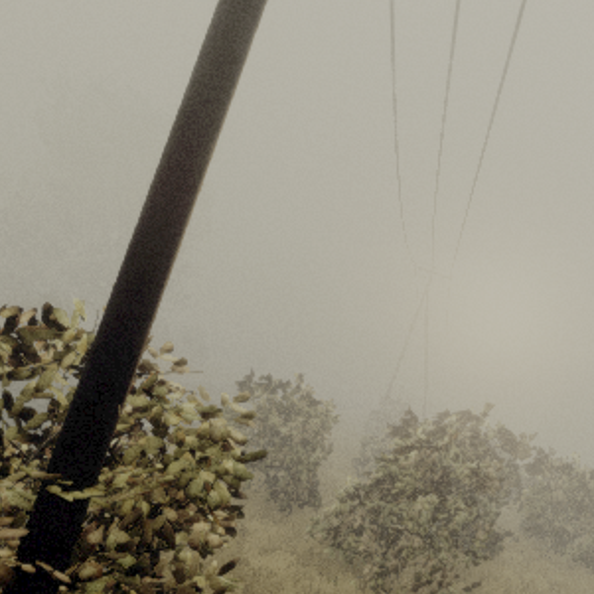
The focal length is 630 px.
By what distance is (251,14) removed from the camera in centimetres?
403

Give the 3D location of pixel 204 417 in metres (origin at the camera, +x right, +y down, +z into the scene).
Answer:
(-0.60, 0.88, 4.58)

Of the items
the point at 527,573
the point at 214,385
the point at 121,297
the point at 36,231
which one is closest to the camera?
the point at 121,297

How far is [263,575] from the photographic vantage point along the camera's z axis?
388 inches

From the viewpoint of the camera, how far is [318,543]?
11134 mm

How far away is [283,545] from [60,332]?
8.26m

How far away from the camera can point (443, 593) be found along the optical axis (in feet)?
35.1

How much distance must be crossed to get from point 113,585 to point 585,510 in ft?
45.7

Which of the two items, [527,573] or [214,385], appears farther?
[214,385]

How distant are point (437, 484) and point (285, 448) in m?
4.53

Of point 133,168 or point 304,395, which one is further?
point 133,168

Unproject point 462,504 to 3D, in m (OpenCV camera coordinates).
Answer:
(2.86, 3.58, 10.14)

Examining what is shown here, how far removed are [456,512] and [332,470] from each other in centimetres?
967

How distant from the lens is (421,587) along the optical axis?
374 inches

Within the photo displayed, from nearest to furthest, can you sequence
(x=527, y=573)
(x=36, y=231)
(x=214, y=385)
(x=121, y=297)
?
(x=121, y=297), (x=527, y=573), (x=214, y=385), (x=36, y=231)

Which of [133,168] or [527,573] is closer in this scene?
[527,573]

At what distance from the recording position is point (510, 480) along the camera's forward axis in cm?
1519

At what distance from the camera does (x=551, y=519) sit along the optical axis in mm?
16420

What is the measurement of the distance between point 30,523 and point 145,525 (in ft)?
2.03

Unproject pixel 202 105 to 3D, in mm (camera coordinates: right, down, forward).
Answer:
(-482, -1060, 3938)

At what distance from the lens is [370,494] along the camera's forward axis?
10557 mm
